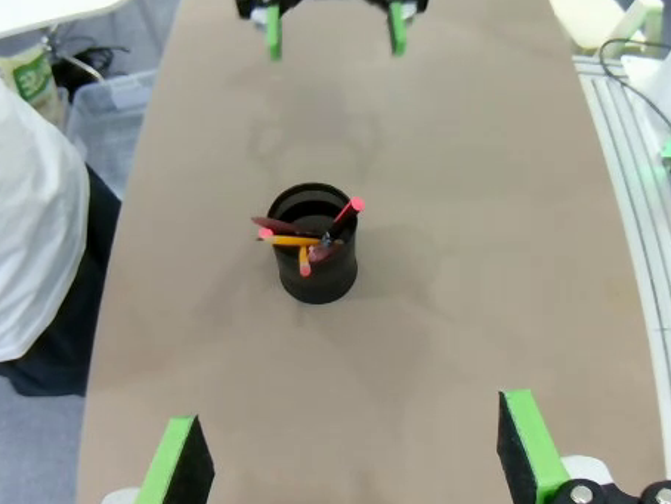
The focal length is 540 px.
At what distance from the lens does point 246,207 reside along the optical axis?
23.95 inches

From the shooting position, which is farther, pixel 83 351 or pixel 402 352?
pixel 83 351

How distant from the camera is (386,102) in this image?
67.2 cm

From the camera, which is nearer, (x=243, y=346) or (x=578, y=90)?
(x=243, y=346)

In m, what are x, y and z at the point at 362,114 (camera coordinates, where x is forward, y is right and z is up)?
(0.664, 0.034, 0.174)

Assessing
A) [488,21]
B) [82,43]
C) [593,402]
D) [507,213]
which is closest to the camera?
[593,402]

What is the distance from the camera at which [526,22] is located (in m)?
0.745

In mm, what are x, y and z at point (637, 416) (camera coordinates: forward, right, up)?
(478, 313, -168)

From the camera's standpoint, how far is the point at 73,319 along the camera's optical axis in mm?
721

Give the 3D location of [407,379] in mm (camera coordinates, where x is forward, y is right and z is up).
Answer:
(512, 70, -124)

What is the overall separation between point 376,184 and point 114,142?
151.7cm

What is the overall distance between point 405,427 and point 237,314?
207 millimetres

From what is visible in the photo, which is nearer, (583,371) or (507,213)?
(583,371)

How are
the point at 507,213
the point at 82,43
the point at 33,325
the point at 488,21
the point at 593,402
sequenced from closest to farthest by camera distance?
the point at 593,402 → the point at 507,213 → the point at 33,325 → the point at 488,21 → the point at 82,43

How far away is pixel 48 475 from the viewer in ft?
4.350

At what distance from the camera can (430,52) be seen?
715 millimetres

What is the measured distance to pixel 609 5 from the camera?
3.565 ft

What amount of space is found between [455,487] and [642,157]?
63.9 centimetres

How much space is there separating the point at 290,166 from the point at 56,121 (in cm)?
151.7

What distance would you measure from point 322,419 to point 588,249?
350 mm

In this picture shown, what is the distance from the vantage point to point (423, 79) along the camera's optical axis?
2.265ft

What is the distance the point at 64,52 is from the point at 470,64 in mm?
2131

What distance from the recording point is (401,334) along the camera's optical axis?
53.3 centimetres
